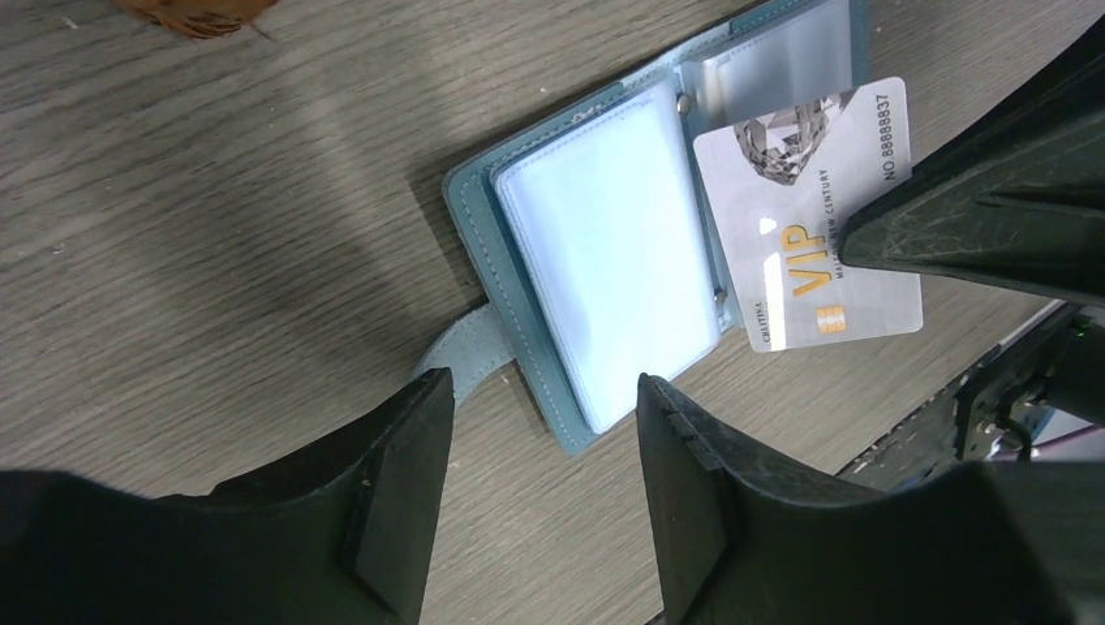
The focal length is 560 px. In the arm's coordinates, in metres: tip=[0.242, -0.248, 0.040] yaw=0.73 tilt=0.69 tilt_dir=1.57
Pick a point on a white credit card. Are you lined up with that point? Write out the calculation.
White credit card: pixel (795, 166)
Going straight down, the gripper lands at: (500, 347)
Error right in the image ≈ 0.081 m
Error up in the image ≈ 0.053 m
Image right, in the arm's axes = (cos(yaw), sin(yaw)) = (cos(0.73), sin(0.73)) = (0.745, 0.667)
Image up, in the arm's axes = (-sin(yaw), cos(yaw)) = (-0.667, 0.745)
Move = error right × image right + error up × image up = 0.081 × (0.745, 0.667) + 0.053 × (-0.667, 0.745) = (0.025, 0.094) m
Goal = tip + move = (0.242, -0.248) + (0.025, 0.094) = (0.267, -0.154) m
Distance to move = √(0.025² + 0.094²) = 0.097 m
Lined up (within 0.02 m)? 0.097 ≥ 0.02, so no
